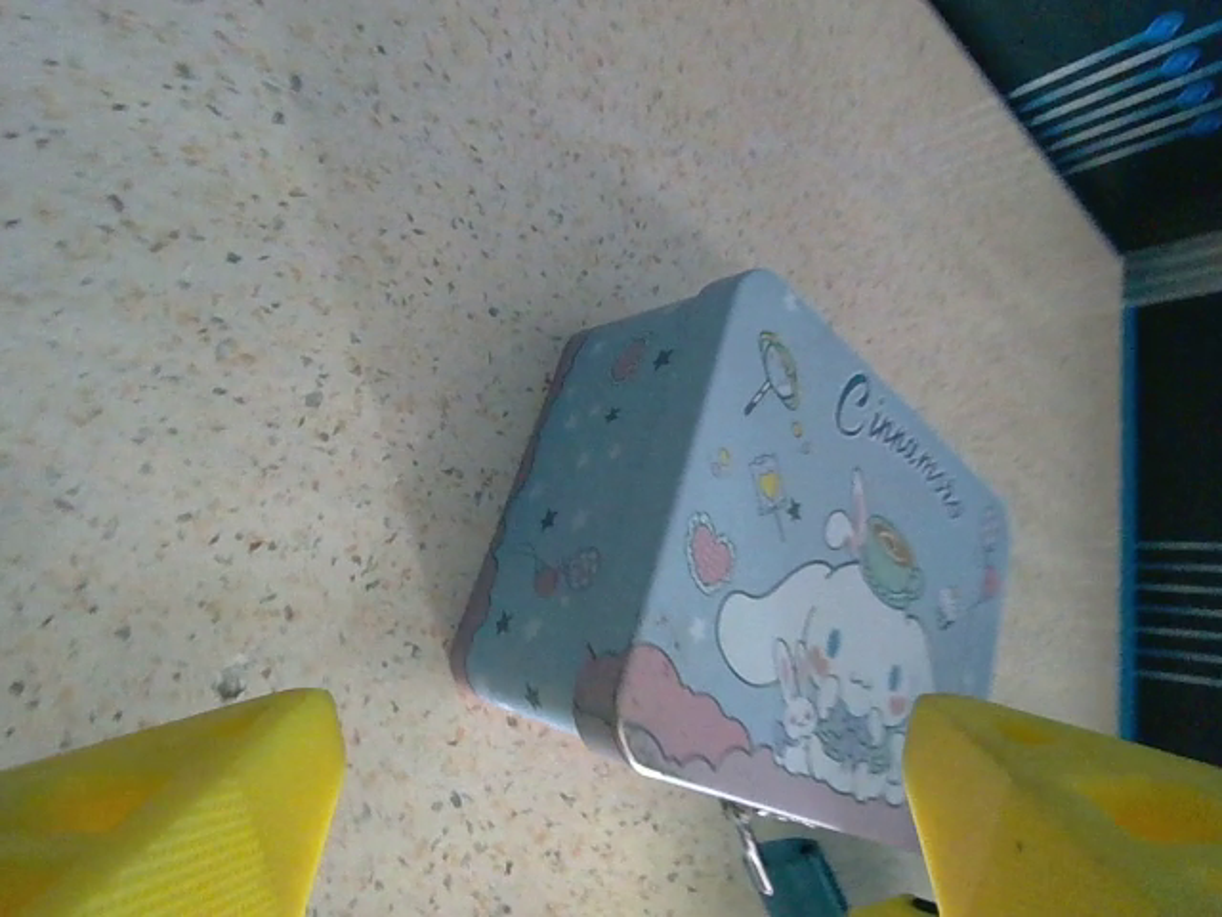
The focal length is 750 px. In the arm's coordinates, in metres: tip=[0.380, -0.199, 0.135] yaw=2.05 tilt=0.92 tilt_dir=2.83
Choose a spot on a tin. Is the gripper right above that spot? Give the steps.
Tin: at (821, 554)
Going straight down, the gripper lands at: (287, 639)
Error right in the picture: about 0.116 m
Error up in the picture: about 0.021 m
Picture right, in the arm's axes = (cos(yaw), sin(yaw)) = (cos(2.05), sin(2.05)) = (-0.461, 0.887)
Picture up, in the arm's axes = (-sin(yaw), cos(yaw)) = (-0.887, -0.461)
Move = error right * picture right + error up * picture up = 0.116 * (-0.461, 0.887) + 0.021 * (-0.887, -0.461) = (-0.072, 0.093) m
New position = tip + move = (0.380, -0.199) + (-0.072, 0.093) = (0.308, -0.106) m
Length of the move = sqrt((-0.072)^2 + 0.093^2) = 0.118 m
Lined up (within 0.02 m)? 0.118 >= 0.02, so no
